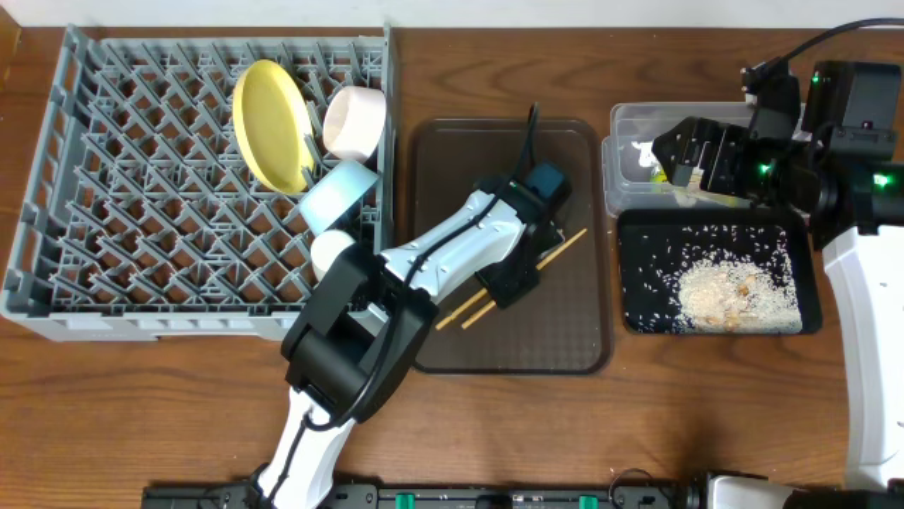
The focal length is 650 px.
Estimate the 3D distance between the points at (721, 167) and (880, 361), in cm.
24.8
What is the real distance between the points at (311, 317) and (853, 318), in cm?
40.3
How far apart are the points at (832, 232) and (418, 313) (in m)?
0.313
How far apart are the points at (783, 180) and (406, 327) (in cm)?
35.5
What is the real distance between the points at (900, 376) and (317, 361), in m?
0.411
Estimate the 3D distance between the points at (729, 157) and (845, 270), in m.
0.186
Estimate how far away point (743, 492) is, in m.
0.607
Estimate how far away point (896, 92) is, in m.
0.495
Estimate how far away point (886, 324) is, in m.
0.427
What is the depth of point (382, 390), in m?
0.514
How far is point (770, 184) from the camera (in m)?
0.584
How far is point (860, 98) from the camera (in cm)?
49.8
